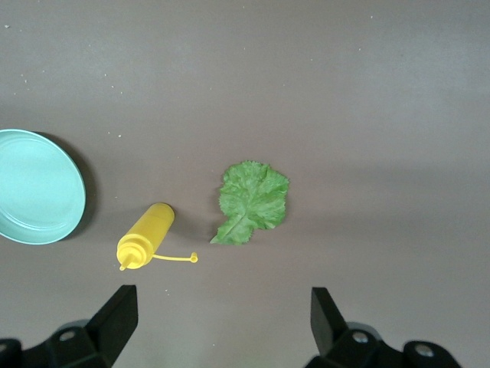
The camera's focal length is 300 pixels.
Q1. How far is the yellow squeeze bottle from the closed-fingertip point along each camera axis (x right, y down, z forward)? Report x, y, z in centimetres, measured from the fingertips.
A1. -12.4, 0.9, 22.7

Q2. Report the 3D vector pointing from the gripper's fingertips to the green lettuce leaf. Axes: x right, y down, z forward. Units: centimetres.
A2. 2.1, -3.2, 33.3

